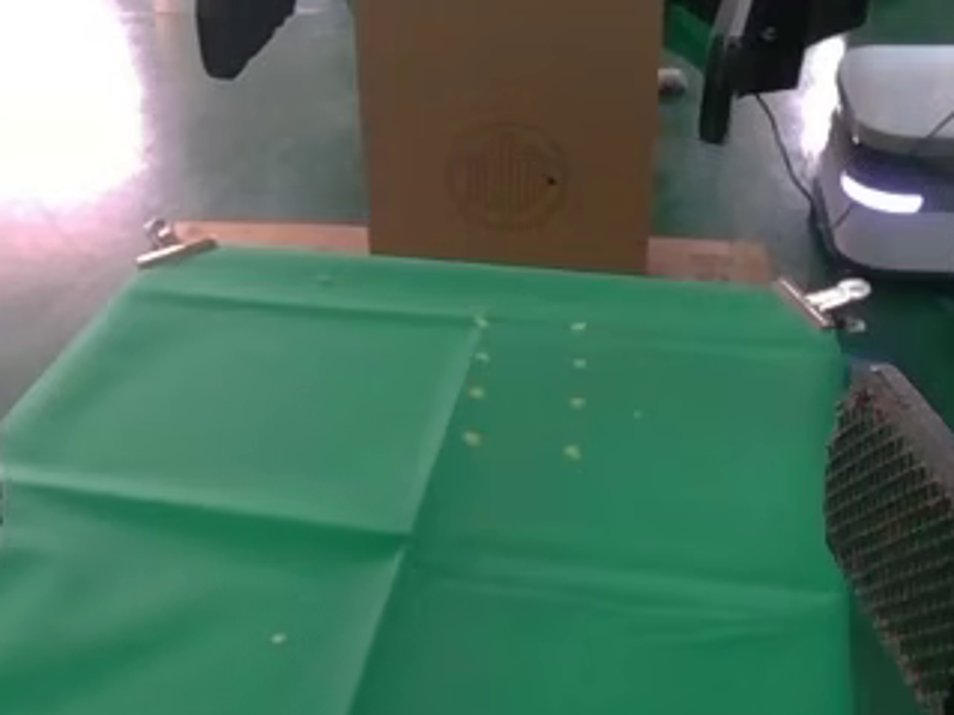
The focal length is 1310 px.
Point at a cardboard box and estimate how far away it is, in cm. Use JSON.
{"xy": [503, 52], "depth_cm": 166.2}
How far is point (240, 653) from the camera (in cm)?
75.3
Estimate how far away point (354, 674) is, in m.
0.733
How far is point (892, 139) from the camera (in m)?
2.117
